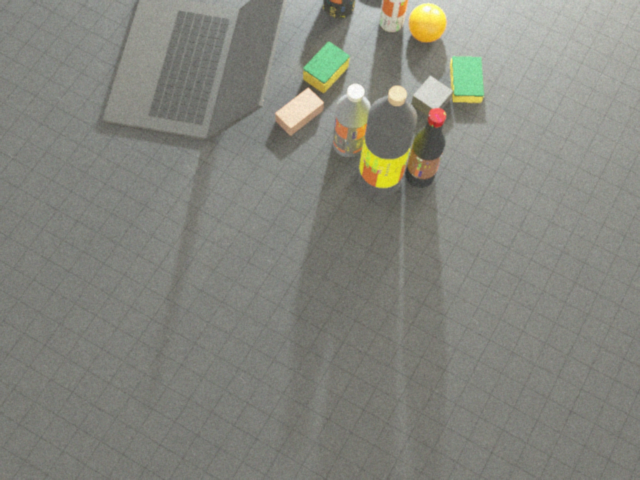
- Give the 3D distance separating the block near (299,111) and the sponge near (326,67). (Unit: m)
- 0.11 metres
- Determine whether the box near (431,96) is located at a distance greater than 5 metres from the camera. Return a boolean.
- false
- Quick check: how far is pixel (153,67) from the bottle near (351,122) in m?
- 0.46 metres
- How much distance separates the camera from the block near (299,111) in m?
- 1.94 metres
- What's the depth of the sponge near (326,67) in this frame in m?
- 1.97 metres
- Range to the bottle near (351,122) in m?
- 1.81 metres
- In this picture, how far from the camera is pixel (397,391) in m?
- 1.74 metres
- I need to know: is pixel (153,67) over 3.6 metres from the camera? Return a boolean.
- false
